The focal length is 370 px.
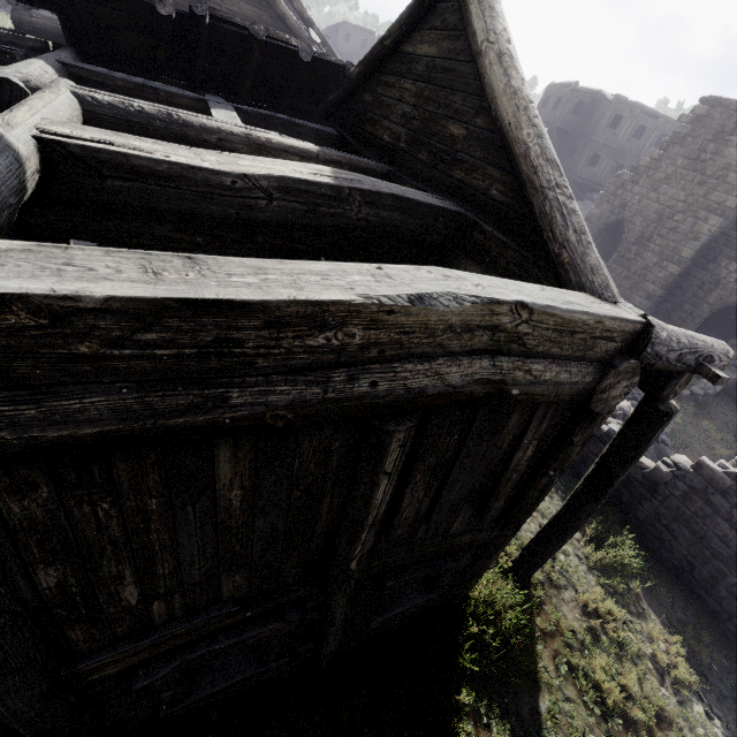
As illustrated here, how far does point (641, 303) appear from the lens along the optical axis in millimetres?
19922

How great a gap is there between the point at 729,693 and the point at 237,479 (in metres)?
11.4

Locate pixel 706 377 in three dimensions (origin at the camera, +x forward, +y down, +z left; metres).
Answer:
(3.77, 0.09, -3.46)

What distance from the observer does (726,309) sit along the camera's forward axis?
20297 mm

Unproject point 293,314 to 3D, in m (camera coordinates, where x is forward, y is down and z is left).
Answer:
(1.70, -0.25, 0.35)

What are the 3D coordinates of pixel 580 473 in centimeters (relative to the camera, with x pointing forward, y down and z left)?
(1086, 311, -626)

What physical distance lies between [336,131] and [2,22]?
23.4 m

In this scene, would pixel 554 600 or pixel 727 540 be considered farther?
pixel 727 540

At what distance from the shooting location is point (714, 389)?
16.2 meters

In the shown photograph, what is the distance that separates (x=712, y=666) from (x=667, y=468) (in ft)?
13.6

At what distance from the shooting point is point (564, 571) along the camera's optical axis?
8.25m

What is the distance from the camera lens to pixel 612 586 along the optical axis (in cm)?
836

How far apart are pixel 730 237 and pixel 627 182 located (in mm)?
5630

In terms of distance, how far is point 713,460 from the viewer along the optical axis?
567 inches

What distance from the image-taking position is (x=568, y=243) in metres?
3.29

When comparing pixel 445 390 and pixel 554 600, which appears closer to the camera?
pixel 445 390

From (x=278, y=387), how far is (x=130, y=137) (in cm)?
295

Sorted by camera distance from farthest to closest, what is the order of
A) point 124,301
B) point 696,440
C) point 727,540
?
point 696,440, point 727,540, point 124,301

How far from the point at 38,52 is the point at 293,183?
7.48m

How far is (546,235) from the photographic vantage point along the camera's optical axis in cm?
342

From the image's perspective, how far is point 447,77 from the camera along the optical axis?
493cm

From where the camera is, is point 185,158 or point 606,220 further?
point 606,220

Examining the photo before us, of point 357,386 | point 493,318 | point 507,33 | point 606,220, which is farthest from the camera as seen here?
point 606,220
